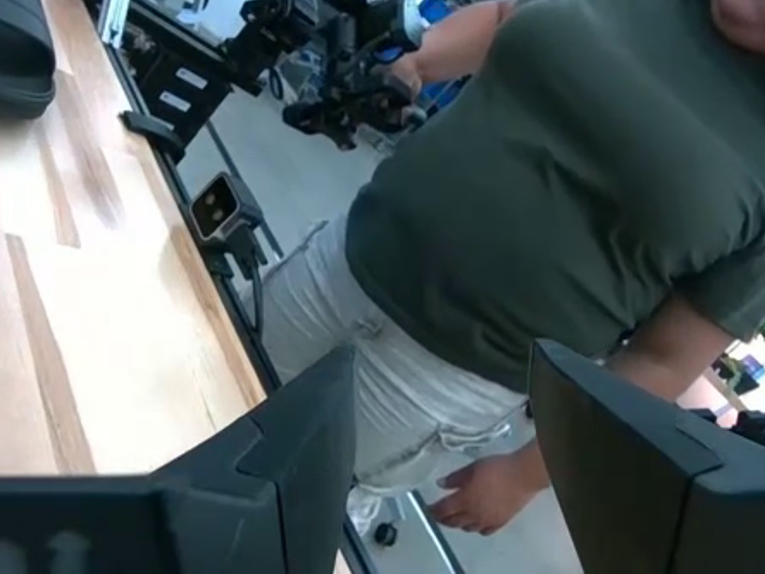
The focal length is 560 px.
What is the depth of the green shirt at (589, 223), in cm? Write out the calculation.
True span ≈ 38.6 cm
Edge pixels: (466, 367), (738, 51)
Span in the image = √((738 − 466)² + (367 − 51)²) = 417 px
Distance = focal length × true span / span in the image = 560 × 38.6 / 417 = 51.8 cm
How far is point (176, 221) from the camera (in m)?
0.41
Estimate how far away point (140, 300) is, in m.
0.33
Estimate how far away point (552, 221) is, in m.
0.50
